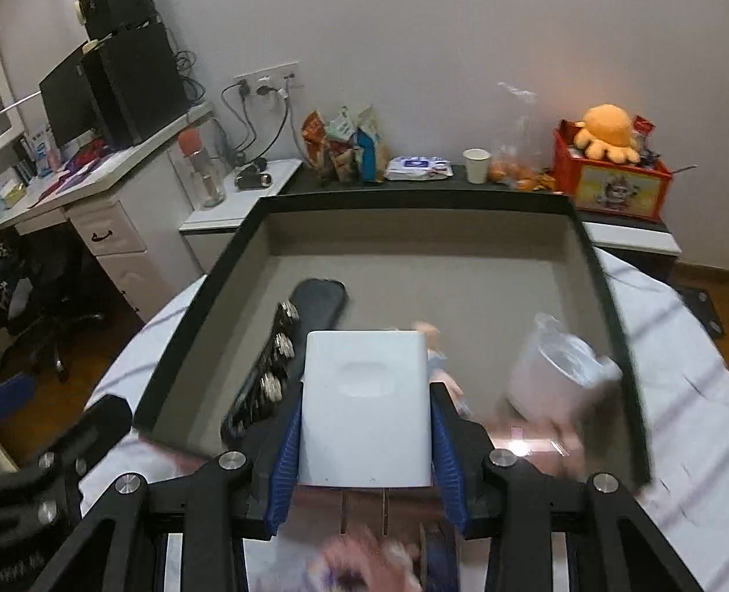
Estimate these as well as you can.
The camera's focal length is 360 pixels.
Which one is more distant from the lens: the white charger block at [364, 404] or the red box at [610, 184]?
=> Ranking the white charger block at [364, 404] and the red box at [610, 184] by depth, the farther comes out as the red box.
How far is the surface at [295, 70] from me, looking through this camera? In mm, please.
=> The distance between the camera and the surface at [295, 70] comes out to 952 mm.
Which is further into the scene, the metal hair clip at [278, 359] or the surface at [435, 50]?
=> Comparing the metal hair clip at [278, 359] with the surface at [435, 50], the object at greater depth is the surface at [435, 50].
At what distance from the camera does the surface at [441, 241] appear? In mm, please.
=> As far as I can tell, the surface at [441, 241] is 309 mm from the camera.
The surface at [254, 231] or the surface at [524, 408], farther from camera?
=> Between the surface at [254, 231] and the surface at [524, 408], the one lying at greater depth is the surface at [254, 231].
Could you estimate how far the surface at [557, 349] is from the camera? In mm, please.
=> The z-distance from the camera to the surface at [557, 349] is 180 mm.
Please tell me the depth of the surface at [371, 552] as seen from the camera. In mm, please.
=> The estimated depth of the surface at [371, 552] from the camera is 139 mm.
